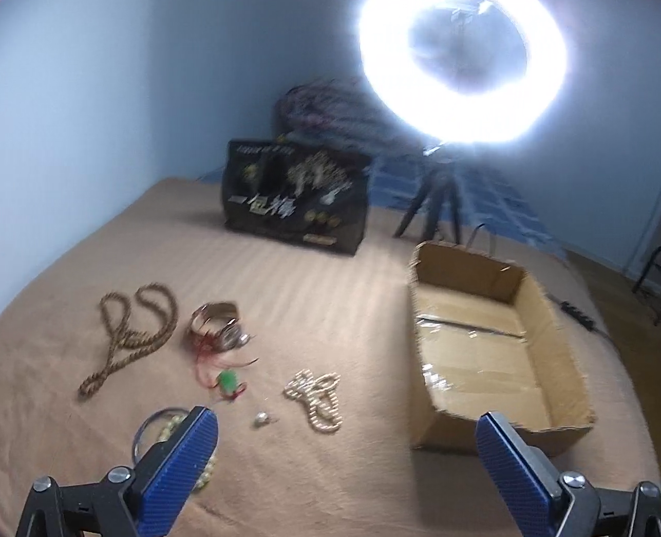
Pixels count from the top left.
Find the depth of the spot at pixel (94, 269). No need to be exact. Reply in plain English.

Around 0.40 m.

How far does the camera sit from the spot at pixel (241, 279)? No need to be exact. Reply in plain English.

0.40 m from the camera.

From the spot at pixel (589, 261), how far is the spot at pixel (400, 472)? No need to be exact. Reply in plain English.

Somewhere around 2.04 m.

